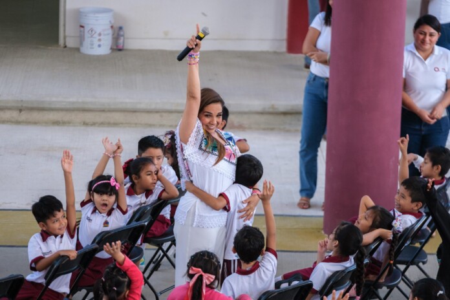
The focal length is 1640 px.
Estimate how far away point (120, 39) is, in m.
19.734
